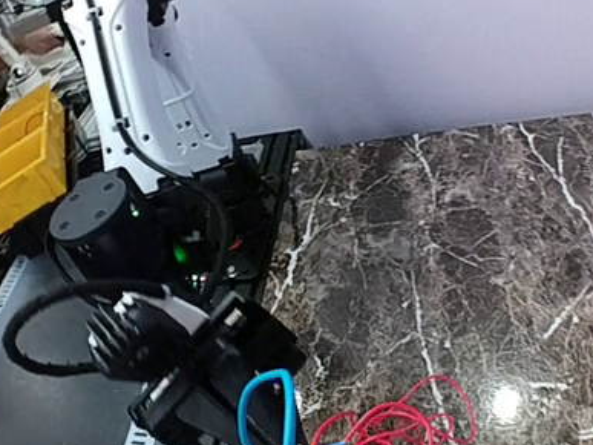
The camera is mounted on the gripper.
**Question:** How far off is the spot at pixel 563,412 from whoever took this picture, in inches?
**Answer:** About 16.8 inches from the camera.

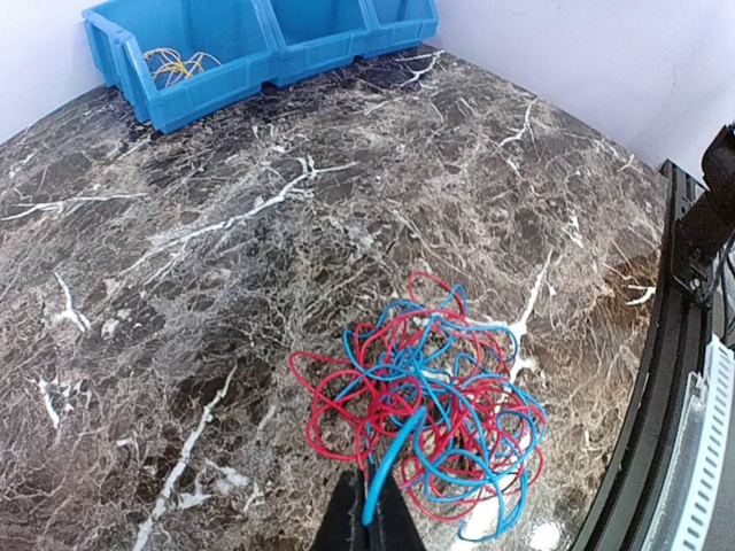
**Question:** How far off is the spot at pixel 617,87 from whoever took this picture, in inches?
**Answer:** About 18.9 inches from the camera.

